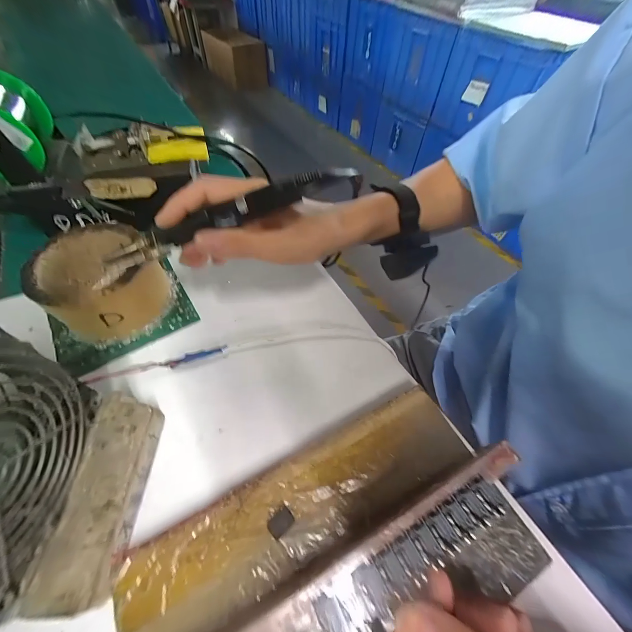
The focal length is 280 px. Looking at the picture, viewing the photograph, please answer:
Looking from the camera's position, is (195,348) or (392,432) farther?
(195,348)

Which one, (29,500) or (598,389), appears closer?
(29,500)

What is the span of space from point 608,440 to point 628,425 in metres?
0.019

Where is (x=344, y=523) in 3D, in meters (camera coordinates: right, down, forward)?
(0.018, 0.131, 0.176)

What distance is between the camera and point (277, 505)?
0.602 ft

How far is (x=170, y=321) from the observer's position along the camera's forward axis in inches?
10.83

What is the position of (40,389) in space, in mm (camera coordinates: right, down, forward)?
(-152, 41, 154)

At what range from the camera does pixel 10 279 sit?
1.023ft

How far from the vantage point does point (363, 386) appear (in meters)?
0.247

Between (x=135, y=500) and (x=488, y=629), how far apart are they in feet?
0.679

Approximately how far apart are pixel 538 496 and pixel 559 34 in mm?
2360

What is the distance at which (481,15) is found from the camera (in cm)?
132.9

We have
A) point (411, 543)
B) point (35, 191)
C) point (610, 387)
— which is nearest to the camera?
point (411, 543)

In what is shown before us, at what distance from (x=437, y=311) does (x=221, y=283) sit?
124.5 cm

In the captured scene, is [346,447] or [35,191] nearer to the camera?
[346,447]

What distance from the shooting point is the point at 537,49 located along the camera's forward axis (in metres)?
1.153

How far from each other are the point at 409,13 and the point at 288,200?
2.077m

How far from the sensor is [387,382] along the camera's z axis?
0.248 m

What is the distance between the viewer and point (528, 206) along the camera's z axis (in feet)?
0.674

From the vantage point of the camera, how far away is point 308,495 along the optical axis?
7.39 inches

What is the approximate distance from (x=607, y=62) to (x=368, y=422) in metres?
0.259

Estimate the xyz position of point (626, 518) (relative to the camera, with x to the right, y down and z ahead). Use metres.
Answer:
(0.205, 0.134, 0.185)

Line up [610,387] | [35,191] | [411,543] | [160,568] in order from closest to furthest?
[411,543] < [160,568] < [610,387] < [35,191]
